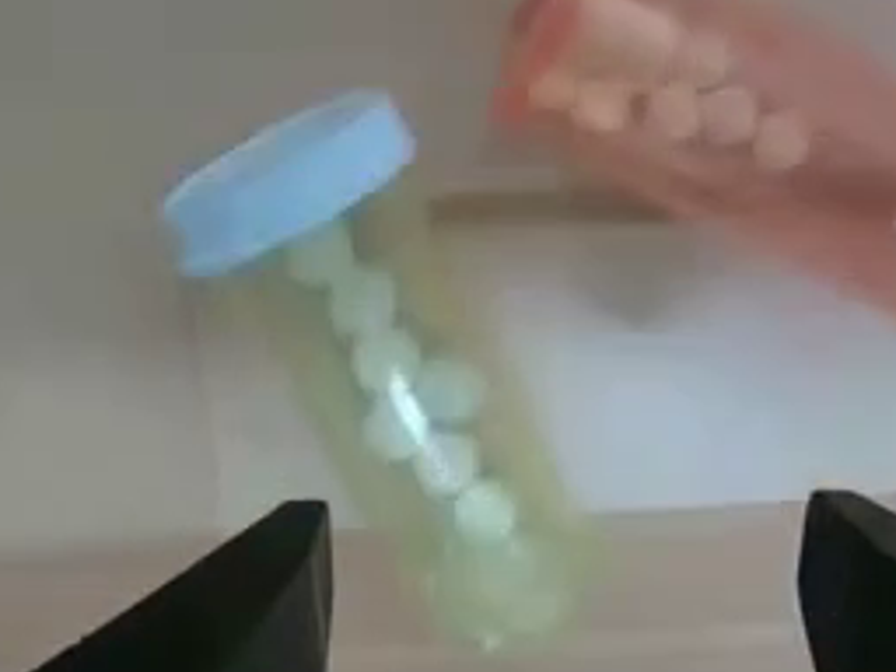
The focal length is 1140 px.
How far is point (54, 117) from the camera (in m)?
0.127
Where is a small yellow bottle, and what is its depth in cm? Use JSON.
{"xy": [299, 211], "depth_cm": 11.0}
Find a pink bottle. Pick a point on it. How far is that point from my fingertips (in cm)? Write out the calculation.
Where the fingertips would meet: at (571, 548), depth ~ 10.9 cm
Pink bottle: at (705, 99), depth ~ 12.5 cm
Ahead = object depth - fingertip depth = 12.5 - 10.9 = 1.6 cm
Right of the fingertips ~ 1.6 cm
Down from the fingertips ~ -4.7 cm
Total distance = sqrt(ahead**2 + right**2 + down**2) = sqrt(1.6**2 + 1.6**2 + (-4.7)**2) = 5.2 cm
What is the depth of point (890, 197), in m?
0.123
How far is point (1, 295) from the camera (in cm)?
13.4
